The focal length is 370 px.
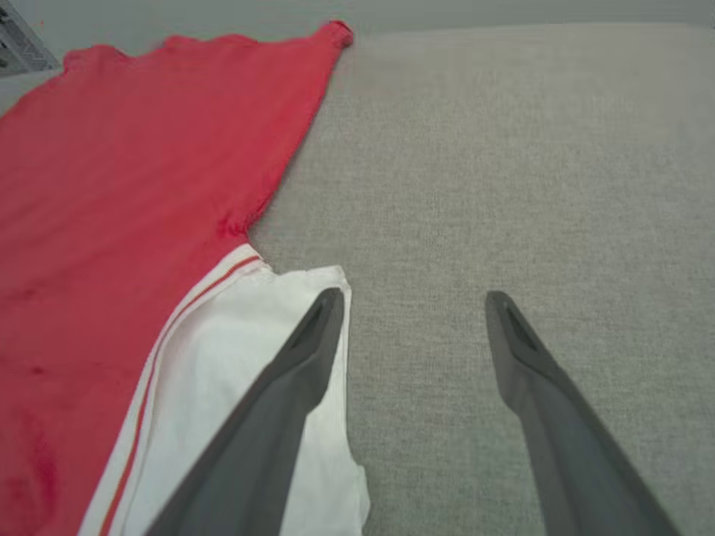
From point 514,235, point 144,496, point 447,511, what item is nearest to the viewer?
point 447,511

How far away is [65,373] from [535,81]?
347 millimetres

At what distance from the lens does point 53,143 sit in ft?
1.077

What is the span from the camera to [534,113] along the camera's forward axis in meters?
0.239

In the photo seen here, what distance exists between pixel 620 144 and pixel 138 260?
300 mm

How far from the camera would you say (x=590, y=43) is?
287 mm

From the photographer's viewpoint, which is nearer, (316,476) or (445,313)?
(316,476)

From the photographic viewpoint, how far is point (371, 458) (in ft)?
0.484

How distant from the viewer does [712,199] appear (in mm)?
177

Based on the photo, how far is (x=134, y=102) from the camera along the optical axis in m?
0.344

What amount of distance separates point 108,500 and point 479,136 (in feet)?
0.874

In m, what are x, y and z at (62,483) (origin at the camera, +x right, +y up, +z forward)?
(-0.125, -0.091, 0.164)

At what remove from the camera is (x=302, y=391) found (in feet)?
0.272

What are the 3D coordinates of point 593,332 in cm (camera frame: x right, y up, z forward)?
(10.5, -2.9, 15.2)

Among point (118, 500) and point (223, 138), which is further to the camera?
point (223, 138)

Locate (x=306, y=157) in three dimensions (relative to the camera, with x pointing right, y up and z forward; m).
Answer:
(-0.033, 0.074, 0.250)

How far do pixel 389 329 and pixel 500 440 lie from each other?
0.216ft

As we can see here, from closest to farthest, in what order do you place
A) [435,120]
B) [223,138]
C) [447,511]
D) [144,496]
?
[447,511], [144,496], [435,120], [223,138]

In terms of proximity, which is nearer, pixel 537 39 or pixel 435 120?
pixel 435 120

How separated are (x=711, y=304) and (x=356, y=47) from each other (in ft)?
1.131

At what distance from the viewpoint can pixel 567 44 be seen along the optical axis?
290 mm

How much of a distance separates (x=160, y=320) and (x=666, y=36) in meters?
0.442

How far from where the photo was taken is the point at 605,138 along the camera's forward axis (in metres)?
0.214
